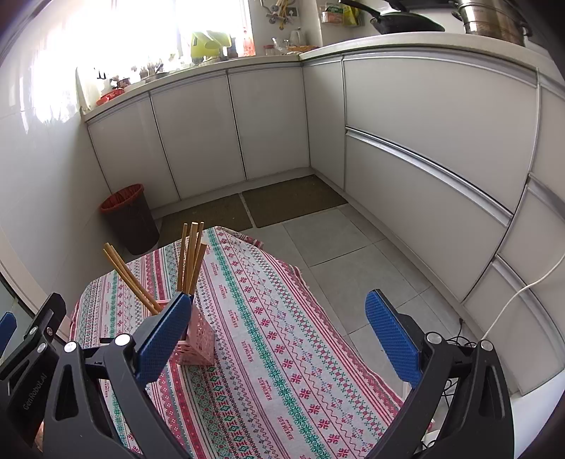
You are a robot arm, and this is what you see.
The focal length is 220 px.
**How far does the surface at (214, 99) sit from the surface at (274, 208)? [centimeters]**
64.3 cm

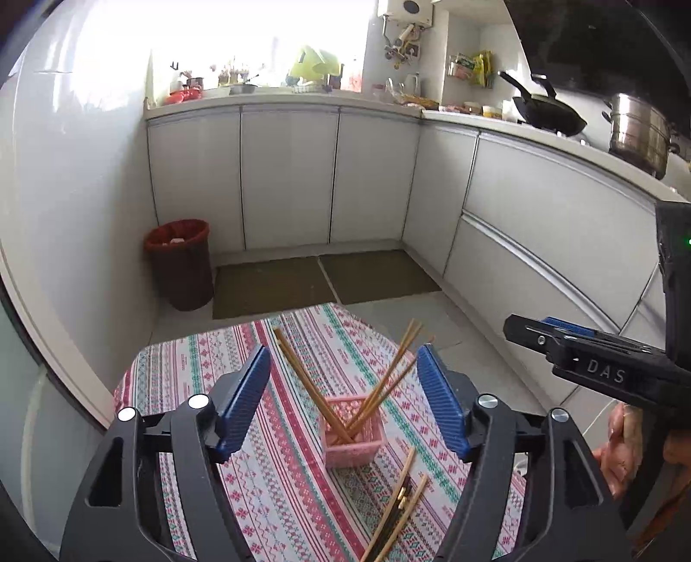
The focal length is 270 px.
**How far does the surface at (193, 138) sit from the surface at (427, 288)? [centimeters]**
118.1 cm

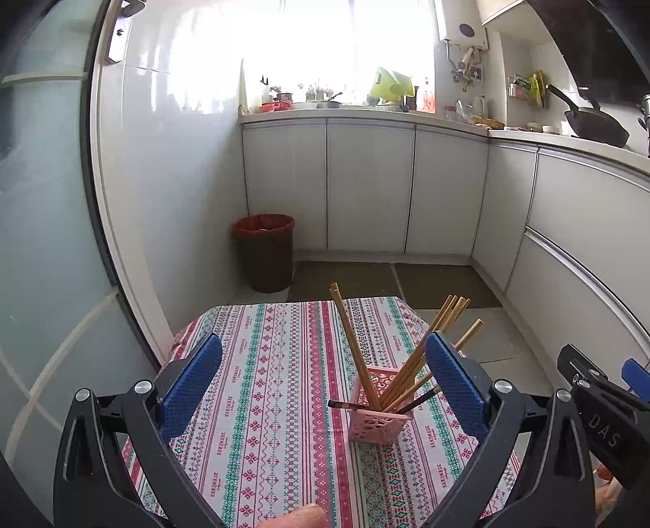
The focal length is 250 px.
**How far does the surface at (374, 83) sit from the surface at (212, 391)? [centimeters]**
149.8 cm

